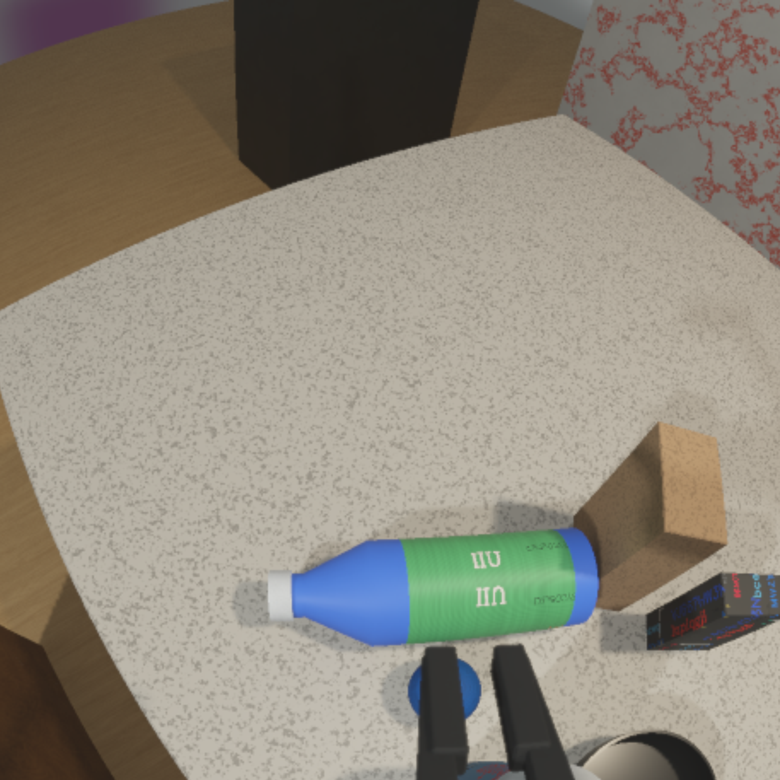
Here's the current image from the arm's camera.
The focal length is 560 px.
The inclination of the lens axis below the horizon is 53 degrees.
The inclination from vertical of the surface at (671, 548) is 0 degrees.
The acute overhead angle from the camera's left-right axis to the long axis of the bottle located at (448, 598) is 5 degrees.
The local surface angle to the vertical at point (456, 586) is 77 degrees.
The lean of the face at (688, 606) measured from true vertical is 0 degrees.
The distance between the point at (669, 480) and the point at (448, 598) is 13.4 centimetres.
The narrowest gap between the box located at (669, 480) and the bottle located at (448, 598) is 0.6 centimetres.
